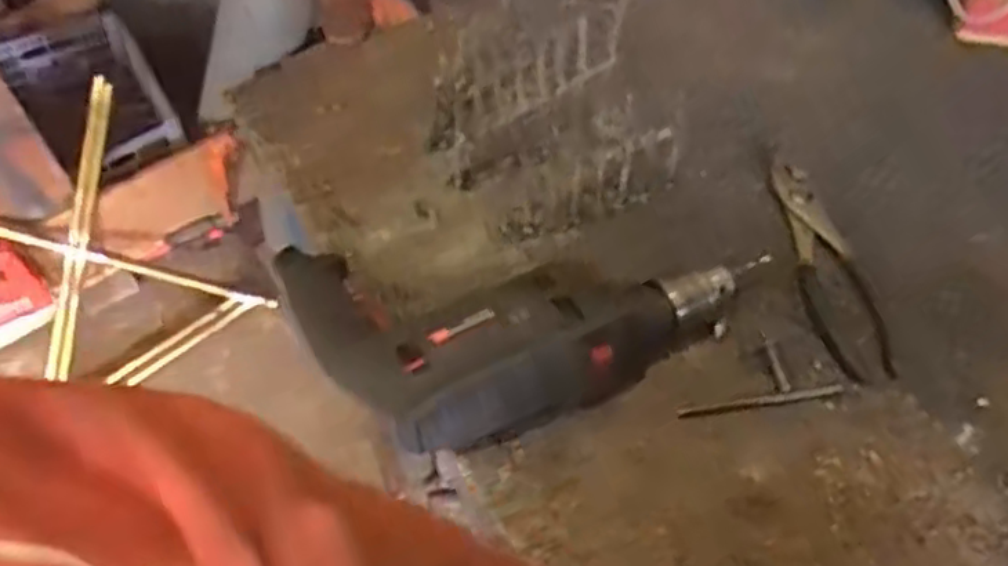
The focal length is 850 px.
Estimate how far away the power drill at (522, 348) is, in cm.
56.7
